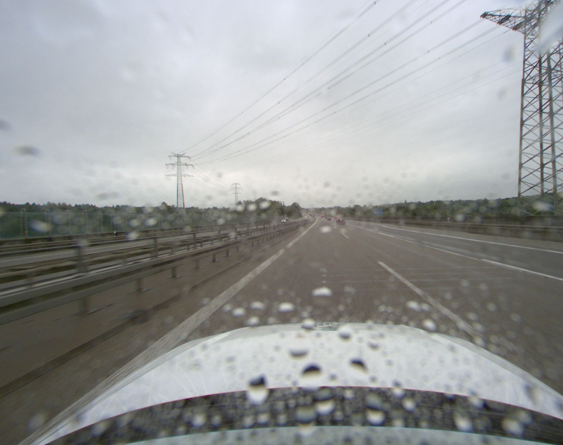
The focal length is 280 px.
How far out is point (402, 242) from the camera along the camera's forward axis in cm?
1551

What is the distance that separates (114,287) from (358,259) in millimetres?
7329

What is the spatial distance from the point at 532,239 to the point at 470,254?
8.87 metres

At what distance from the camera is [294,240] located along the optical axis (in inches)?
775

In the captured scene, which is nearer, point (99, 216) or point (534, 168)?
point (99, 216)

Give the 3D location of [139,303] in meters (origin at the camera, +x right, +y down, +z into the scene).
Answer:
(-2.46, 1.42, 5.41)

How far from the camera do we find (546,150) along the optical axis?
147 ft

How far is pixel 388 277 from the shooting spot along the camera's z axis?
22.2 ft

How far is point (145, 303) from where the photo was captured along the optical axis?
5.37 m

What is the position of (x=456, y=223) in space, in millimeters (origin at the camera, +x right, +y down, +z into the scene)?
(18631, 97, 27402)

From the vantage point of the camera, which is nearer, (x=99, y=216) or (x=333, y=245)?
(x=333, y=245)

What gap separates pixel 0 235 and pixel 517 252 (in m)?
34.5

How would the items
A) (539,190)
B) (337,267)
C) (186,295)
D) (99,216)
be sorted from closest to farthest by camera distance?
(186,295) < (337,267) < (99,216) < (539,190)

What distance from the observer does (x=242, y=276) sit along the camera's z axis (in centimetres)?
781

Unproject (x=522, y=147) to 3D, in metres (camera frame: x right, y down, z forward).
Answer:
(43.30, -13.17, 44.33)

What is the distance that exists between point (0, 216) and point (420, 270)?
31.6 meters

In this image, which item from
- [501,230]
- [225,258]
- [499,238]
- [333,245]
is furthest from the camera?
[501,230]

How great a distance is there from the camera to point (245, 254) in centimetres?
1233

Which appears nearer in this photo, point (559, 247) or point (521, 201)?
point (559, 247)

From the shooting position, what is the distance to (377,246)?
1418 cm

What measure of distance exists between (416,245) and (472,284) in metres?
8.74

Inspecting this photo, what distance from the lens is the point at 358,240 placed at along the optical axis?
18649mm

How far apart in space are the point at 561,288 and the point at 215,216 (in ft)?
220
